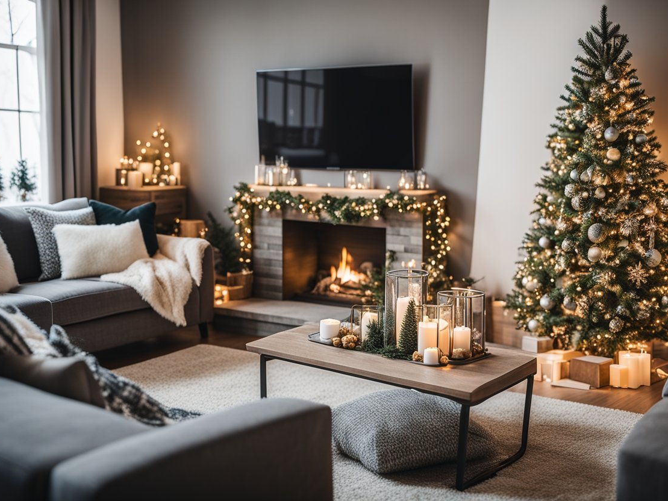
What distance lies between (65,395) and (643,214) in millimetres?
3361

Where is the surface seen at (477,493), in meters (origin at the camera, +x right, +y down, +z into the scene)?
(0.53, 0.90, 2.61)

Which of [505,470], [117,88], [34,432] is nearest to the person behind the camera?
[34,432]

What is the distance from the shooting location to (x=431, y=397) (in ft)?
10.3

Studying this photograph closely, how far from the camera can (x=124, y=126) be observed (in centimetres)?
648

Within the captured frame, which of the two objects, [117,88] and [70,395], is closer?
[70,395]

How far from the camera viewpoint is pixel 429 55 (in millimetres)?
5030

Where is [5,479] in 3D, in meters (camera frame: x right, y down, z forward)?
(-0.65, 0.45, 1.40)

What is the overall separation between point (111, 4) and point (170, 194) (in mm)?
1804

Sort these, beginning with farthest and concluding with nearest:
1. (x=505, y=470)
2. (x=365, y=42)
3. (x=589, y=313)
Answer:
(x=365, y=42), (x=589, y=313), (x=505, y=470)

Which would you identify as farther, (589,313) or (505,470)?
(589,313)

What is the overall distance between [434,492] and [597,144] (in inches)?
93.4

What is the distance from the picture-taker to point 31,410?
5.19 ft

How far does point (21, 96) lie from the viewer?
18.9ft

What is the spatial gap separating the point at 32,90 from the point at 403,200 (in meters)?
3.25

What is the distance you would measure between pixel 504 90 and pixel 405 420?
2760 mm

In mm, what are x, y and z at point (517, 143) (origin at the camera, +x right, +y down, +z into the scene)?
(1244, -724, 4772)

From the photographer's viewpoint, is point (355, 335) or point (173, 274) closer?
point (355, 335)

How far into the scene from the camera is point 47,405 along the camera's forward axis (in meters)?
1.62

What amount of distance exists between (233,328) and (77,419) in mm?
3755

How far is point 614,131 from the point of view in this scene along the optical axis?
3.96 metres

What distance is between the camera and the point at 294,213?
5420mm

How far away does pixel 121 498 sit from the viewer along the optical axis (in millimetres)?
1311
